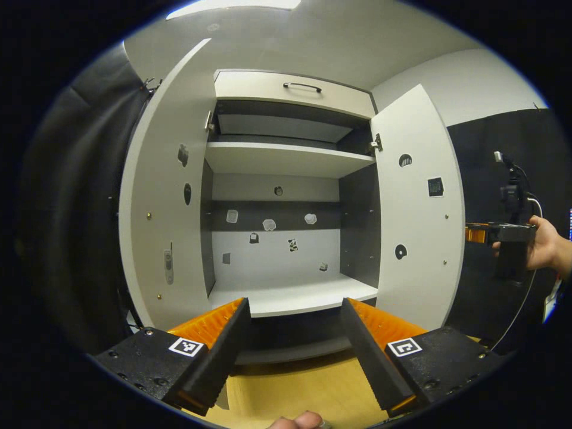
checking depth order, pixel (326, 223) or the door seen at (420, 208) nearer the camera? The door seen at (420, 208).
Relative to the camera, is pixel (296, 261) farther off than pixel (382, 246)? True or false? True.
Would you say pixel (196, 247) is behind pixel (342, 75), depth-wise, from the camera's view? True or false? False.
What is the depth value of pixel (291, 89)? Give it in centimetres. About 41.3 centimetres.
